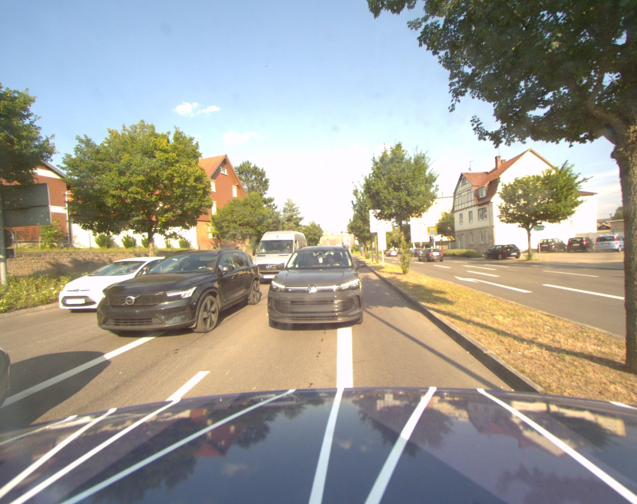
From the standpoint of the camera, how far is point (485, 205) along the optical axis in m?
32.7

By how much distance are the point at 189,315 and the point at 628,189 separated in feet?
19.5

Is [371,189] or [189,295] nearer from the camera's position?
[189,295]

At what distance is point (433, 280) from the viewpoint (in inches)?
453

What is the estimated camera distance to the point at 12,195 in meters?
9.49

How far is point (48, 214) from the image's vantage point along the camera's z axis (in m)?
10.1

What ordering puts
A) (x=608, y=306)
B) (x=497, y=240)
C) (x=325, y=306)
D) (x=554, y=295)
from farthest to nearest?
(x=497, y=240)
(x=554, y=295)
(x=608, y=306)
(x=325, y=306)

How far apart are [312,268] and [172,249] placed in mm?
25738

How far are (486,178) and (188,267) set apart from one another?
40.6 m

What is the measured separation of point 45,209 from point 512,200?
91.2ft

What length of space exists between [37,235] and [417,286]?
25.8 metres

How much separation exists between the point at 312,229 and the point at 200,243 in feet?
67.6

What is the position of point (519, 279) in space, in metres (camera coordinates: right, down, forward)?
(9.06, 1.25, 11.51)

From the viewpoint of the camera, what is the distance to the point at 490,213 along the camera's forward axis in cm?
3140

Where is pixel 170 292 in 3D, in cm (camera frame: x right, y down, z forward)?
(-255, 71, 501)

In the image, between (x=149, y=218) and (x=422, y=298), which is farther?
(x=149, y=218)

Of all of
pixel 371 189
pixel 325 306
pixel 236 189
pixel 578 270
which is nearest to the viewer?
pixel 325 306

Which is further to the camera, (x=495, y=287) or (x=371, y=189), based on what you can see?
(x=371, y=189)

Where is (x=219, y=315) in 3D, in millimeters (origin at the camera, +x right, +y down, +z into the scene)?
(-2062, 1357, 6010)

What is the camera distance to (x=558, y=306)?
647cm

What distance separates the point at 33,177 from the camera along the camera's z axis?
33.4ft

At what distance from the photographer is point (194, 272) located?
7.31 metres

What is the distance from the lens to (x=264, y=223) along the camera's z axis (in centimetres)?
2623
